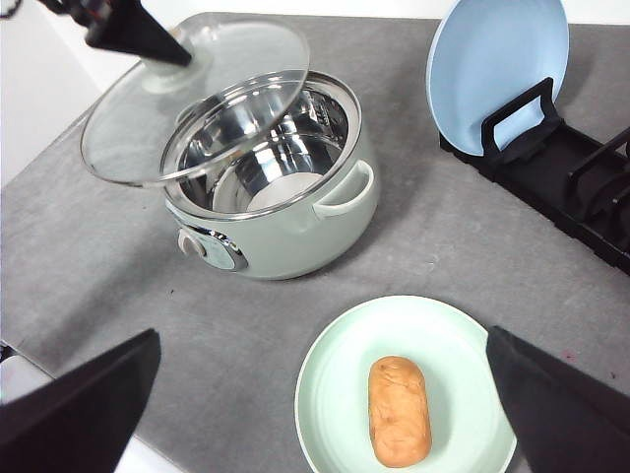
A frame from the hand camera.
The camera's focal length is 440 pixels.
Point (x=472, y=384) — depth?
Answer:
Around 41.2 cm.
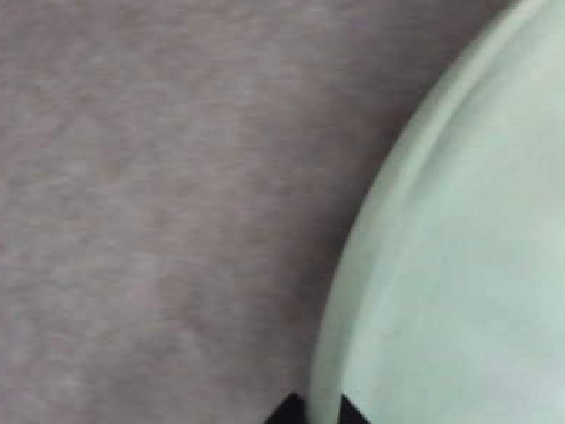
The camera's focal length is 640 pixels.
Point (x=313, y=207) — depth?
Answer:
Around 19.0 cm.
